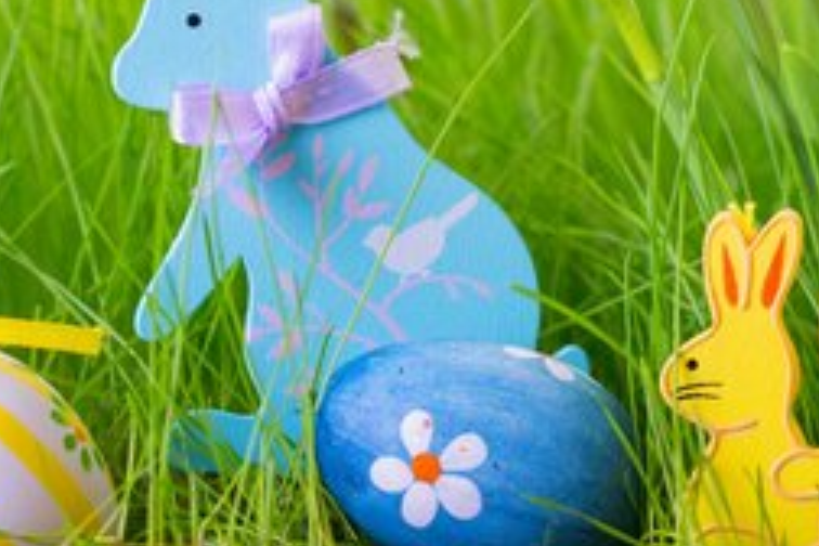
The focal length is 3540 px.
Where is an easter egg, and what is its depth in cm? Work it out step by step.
Location: (482, 463)
Edges: (320, 411), (638, 511)
Size in the image = sqrt((638 - 320)**2 + (511 - 411)**2) = 333 px
Actual size ~ 5.7 cm
Distance = focal length * actual size / size in the image = 3540 * 5.7 / 333 = 60.6 cm
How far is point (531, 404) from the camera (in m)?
0.599
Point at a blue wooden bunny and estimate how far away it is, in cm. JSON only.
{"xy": [303, 138], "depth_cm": 62.8}
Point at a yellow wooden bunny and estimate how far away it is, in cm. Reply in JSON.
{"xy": [755, 417], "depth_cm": 59.0}
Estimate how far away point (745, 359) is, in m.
0.591
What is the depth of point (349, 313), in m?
0.633
